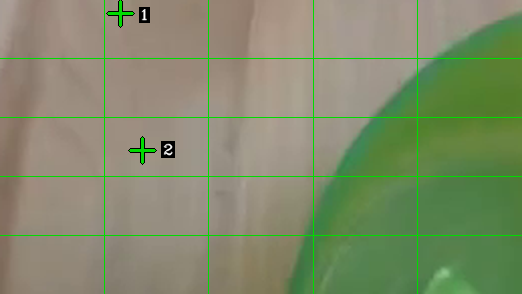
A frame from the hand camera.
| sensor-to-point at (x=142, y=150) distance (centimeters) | 13.7 |
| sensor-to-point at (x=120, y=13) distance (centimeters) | 14.5 |
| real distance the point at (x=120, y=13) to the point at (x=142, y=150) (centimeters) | 3.1 |
